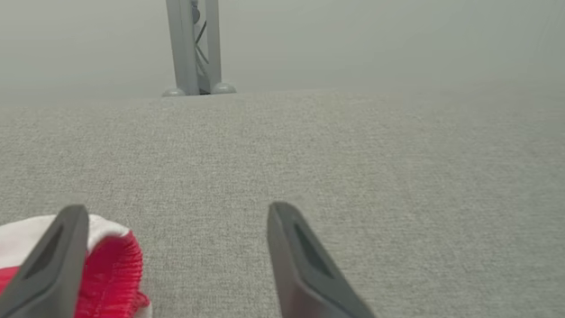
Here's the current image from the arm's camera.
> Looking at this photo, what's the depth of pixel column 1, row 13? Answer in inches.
Roughly 22.2 inches.
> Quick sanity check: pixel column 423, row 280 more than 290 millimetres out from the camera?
No
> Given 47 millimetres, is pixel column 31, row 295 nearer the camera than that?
No
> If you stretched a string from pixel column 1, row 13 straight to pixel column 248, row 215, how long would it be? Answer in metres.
roughly 0.550 metres
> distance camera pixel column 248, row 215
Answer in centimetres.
The depth is 23.9 centimetres.
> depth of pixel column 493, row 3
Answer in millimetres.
I'd estimate 665 millimetres.
